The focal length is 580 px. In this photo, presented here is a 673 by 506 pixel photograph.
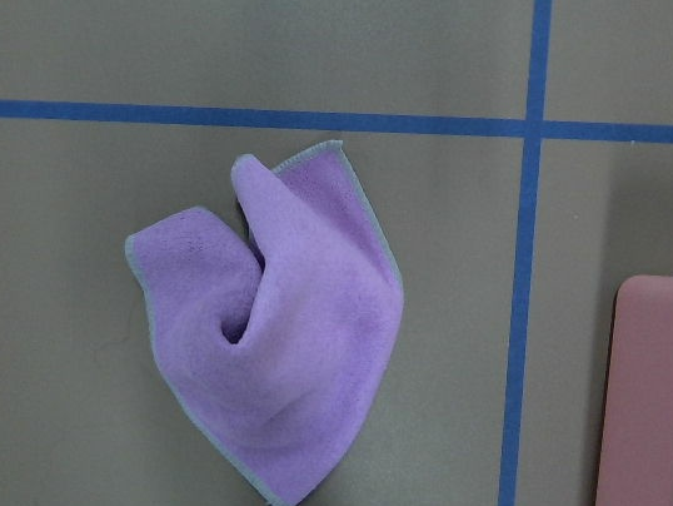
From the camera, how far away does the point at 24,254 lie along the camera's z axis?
340 millimetres

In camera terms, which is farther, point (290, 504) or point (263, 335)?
point (290, 504)

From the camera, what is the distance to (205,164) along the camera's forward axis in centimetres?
33.5

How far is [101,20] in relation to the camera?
1.083 feet

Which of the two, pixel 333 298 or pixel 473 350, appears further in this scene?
pixel 473 350

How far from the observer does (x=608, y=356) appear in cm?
34.0

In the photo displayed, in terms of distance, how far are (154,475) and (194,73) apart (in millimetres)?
240

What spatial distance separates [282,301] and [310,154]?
10.7 centimetres

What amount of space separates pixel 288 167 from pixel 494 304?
0.144 m

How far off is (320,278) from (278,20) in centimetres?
15.3

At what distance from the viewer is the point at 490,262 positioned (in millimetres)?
337

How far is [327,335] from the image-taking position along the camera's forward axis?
0.302 metres

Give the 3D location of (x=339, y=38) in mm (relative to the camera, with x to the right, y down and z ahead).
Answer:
(2, -122, 329)

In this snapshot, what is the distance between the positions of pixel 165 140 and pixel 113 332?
0.385 feet

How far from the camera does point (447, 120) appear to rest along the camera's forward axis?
331mm

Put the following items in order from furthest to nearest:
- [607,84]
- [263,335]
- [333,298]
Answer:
[607,84]
[333,298]
[263,335]

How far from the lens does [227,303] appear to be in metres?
0.269

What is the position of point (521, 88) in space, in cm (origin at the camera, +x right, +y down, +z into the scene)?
(10.5, -9.3, 33.0)

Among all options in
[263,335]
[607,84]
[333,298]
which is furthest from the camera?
[607,84]

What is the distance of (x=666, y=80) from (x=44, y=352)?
0.394 metres

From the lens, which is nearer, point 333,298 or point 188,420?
point 333,298

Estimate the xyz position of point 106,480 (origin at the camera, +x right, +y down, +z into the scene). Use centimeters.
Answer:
(-14.0, 13.8, 34.9)

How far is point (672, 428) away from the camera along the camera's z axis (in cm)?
26.0
